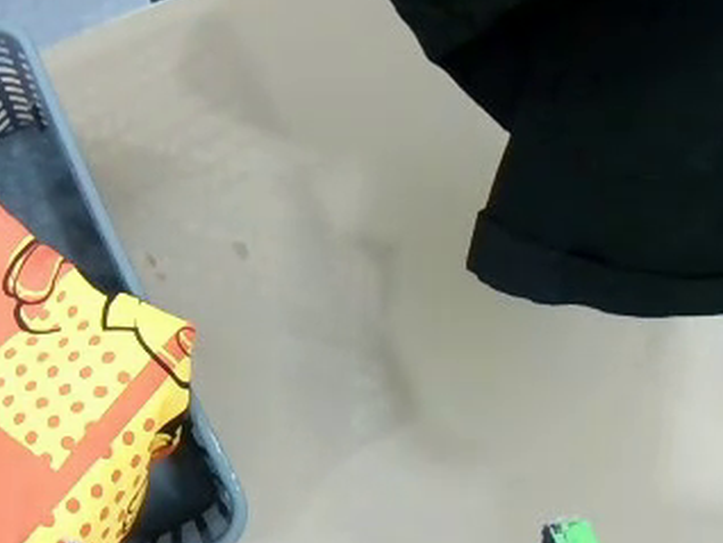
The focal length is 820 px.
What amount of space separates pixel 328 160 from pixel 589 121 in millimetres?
231

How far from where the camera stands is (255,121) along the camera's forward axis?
0.547 m

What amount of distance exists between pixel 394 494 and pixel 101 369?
0.771 feet

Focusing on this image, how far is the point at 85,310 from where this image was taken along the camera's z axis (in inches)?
14.77

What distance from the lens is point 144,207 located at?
52.2 centimetres

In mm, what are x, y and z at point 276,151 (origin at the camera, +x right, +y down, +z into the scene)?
(-57, -81, 545)

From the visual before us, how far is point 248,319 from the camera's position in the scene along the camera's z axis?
0.520 m

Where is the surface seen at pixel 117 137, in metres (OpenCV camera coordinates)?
(-0.162, -0.090, 0.528)

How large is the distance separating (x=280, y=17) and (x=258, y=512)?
1.115 ft

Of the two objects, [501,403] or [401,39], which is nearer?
[501,403]

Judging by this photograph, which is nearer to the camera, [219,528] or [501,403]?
[219,528]

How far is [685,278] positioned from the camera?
14.28 inches

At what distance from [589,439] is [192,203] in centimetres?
31.3

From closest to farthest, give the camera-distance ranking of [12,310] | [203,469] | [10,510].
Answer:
[10,510] → [12,310] → [203,469]

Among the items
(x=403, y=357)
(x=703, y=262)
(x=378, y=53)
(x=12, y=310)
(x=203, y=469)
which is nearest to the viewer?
(x=703, y=262)

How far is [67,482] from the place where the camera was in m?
0.323

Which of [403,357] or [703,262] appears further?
[403,357]

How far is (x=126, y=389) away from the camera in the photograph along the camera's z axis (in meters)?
0.348

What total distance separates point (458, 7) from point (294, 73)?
24.0 cm

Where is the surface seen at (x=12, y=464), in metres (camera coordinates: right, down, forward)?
(-0.149, 0.083, 0.325)

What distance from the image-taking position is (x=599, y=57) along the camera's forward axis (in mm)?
343

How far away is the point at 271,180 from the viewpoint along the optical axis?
0.540 m

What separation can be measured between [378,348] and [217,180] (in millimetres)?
153
